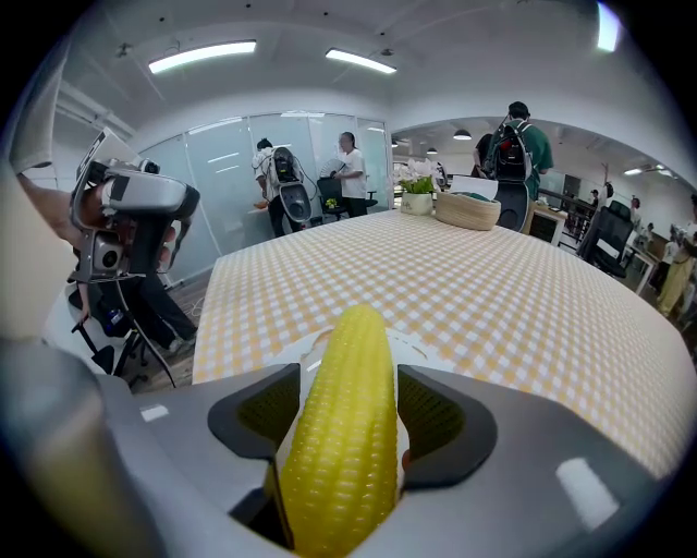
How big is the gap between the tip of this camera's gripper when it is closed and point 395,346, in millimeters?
54

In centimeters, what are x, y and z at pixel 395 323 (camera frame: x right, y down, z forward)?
(4.8, 4.2, 16.1)

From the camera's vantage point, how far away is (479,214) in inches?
14.15

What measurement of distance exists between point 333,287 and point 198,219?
10.407 ft

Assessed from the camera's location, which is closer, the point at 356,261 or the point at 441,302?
the point at 441,302

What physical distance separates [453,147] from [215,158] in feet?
19.185

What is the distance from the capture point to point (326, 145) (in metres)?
2.718

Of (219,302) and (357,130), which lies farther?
(357,130)

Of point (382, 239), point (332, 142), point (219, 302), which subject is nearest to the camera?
point (219, 302)

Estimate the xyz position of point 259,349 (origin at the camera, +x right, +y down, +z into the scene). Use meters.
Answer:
(-0.088, 0.067, 0.146)

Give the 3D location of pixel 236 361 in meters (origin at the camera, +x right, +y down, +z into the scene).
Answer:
(-0.109, 0.077, 0.134)

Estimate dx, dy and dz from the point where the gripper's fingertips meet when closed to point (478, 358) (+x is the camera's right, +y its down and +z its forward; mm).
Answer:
(121, 13, 7)

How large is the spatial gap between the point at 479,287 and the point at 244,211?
3.211m

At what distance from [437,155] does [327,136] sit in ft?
10.779

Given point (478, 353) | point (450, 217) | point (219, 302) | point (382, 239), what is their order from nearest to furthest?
point (478, 353) → point (219, 302) → point (382, 239) → point (450, 217)

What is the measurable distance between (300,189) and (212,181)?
1.764 meters

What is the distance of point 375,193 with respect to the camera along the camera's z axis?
3.764 meters

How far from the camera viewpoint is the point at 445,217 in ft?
1.464

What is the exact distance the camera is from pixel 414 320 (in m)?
0.160

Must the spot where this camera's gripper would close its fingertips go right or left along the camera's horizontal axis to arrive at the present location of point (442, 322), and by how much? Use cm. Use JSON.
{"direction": "right", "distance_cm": 10.5}

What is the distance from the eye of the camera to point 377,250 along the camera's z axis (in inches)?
12.48

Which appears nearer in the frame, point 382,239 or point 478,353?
point 478,353

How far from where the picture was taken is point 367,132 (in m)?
3.014

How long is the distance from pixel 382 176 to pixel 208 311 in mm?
4602

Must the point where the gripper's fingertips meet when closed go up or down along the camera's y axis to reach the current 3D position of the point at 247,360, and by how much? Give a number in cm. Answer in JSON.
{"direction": "down", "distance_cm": 2.2}

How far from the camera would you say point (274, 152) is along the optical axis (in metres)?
1.388

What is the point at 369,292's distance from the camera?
0.679 ft
